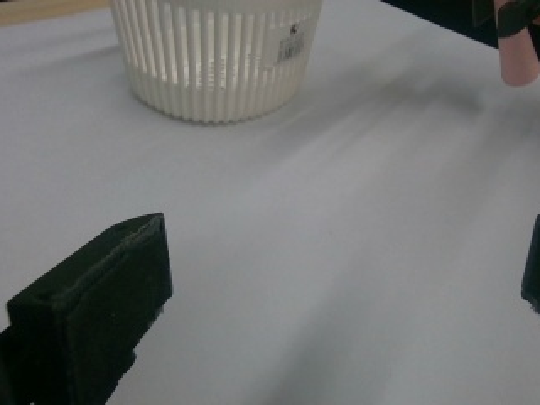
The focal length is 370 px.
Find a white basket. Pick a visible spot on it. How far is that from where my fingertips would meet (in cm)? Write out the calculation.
Where the fingertips would meet: pixel (345, 226), depth ≈ 11.4 cm
White basket: pixel (215, 53), depth ≈ 22.9 cm
Forward = object depth − fingertip depth = 22.9 − 11.4 = 11.5 cm
Right of the fingertips ≈ -7.2 cm
Down from the fingertips ≈ -10.2 cm
Straight-line distance = √(forward² + right² + down²) = √(11.5² + (-7.2)² + (-10.2)²) = 17.0 cm
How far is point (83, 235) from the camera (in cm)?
19.3
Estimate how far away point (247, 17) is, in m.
0.220
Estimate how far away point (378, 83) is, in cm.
37.6
